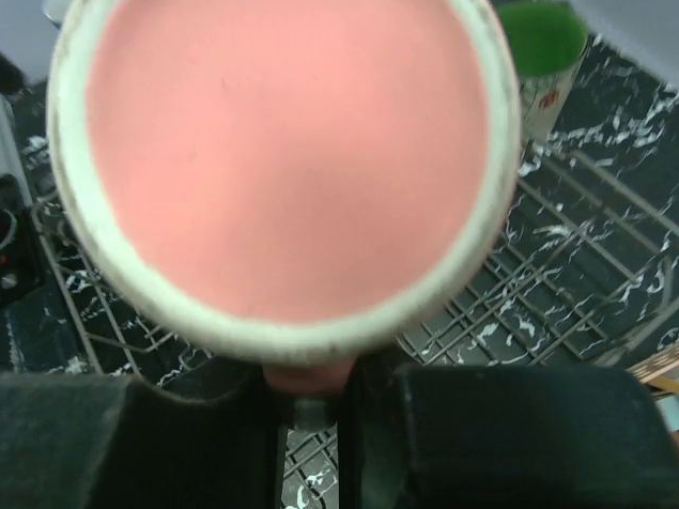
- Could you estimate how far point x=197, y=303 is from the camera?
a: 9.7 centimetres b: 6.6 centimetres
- b: 6.6 centimetres
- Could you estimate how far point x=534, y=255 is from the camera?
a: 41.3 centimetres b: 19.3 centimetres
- a: 41.3 centimetres
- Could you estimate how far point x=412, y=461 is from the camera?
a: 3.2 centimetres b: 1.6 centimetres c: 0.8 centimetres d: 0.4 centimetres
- a: 3.2 centimetres
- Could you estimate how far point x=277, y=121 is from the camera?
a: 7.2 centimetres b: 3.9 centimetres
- a: 7.2 centimetres
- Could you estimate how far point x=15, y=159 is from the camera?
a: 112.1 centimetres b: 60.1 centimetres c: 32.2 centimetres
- b: 60.1 centimetres
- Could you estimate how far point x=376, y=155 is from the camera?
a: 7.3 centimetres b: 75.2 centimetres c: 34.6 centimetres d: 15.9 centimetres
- a: 7.3 centimetres
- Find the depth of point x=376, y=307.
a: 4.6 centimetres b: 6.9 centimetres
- b: 6.9 centimetres
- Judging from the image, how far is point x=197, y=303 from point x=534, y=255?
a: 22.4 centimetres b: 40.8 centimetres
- b: 40.8 centimetres
